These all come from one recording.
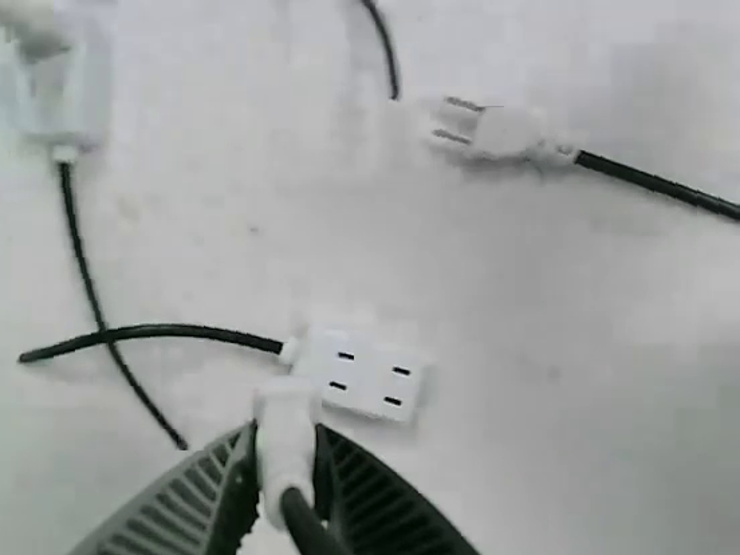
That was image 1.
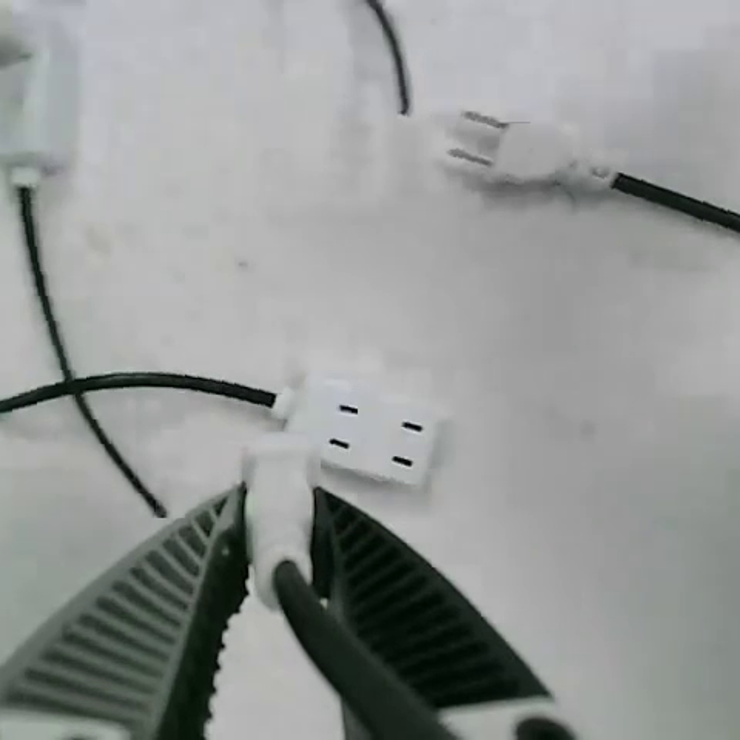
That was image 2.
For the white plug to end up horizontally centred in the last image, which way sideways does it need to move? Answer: left
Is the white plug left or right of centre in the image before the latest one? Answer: right
